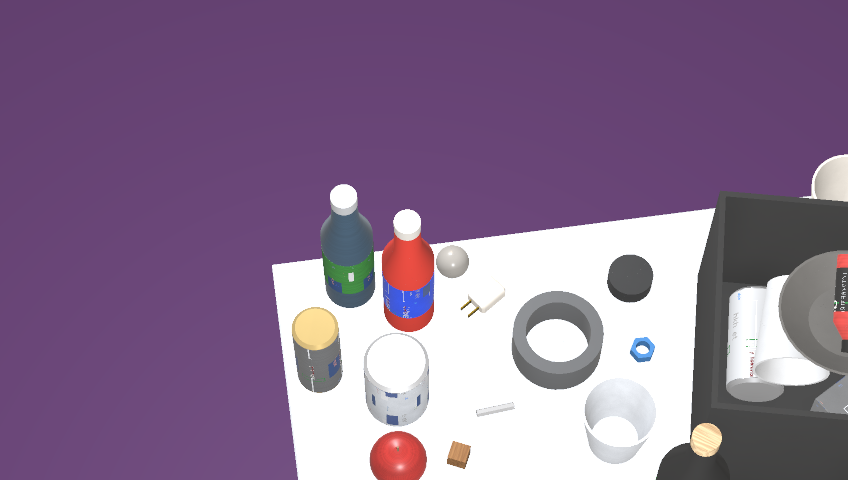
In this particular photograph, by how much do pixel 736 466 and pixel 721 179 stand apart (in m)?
1.260

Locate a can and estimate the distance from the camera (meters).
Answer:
(396, 379), 2.377 meters

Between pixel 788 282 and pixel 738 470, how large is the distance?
221 mm

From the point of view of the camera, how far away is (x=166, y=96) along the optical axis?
3.661 m

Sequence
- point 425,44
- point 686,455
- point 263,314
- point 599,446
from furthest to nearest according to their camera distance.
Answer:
point 425,44
point 263,314
point 599,446
point 686,455

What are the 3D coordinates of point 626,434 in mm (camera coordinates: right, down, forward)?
(234, 225, 2460)

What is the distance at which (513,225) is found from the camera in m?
3.550

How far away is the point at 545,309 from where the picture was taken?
249.9cm

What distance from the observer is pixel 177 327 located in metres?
3.468

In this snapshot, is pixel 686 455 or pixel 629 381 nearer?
pixel 686 455

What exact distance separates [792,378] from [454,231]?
1.193m

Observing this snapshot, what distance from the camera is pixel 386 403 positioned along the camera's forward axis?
240.6 centimetres

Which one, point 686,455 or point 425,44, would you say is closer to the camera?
point 686,455

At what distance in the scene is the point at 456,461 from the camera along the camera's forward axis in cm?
243.2

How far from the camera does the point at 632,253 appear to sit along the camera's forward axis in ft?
8.427

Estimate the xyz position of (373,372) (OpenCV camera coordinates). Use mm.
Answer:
(-57, 148, 2381)

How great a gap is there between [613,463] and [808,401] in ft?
0.797

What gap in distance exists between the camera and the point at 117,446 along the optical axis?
3376mm
